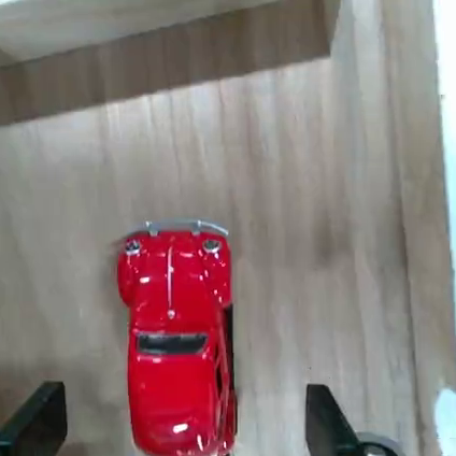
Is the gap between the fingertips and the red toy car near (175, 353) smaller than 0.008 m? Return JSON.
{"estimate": false}

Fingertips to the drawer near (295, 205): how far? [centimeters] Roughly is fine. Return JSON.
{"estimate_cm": 8}

